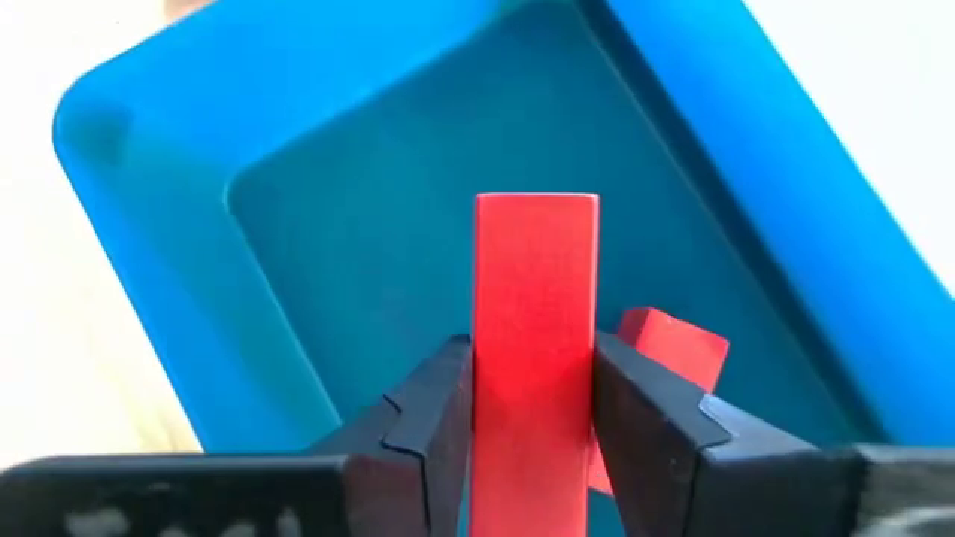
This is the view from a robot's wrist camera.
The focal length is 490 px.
Up or down, going by the wrist camera, to point the end effector at the red oblong block at (536, 328)? Answer in a sentence.
=> In image space, the end effector points at the red oblong block at (536, 328) after moving up.
The red oblong block at (536, 328) — depth? Roughly is fine. Answer in a sentence.
=> Relative to the camera, the red oblong block at (536, 328) sits at a depth of 9 cm.
